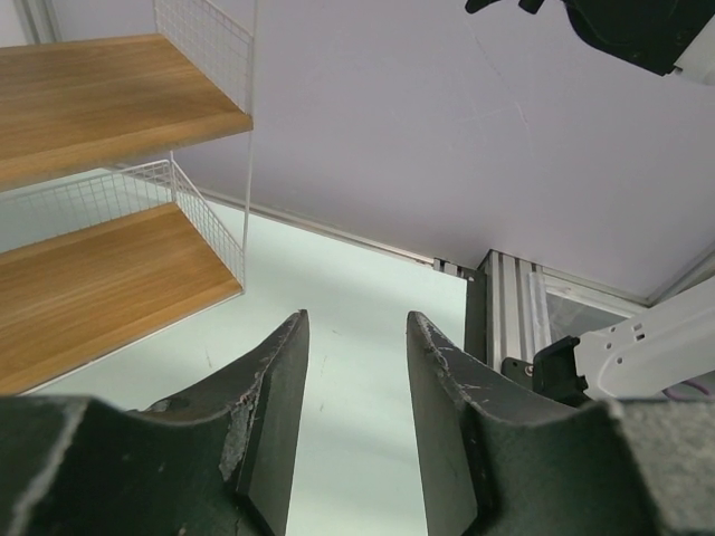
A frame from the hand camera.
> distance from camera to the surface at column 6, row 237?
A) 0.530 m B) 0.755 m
A)
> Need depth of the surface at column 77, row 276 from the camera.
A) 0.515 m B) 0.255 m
A)
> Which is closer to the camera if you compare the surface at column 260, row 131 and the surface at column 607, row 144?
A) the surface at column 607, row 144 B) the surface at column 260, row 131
A)
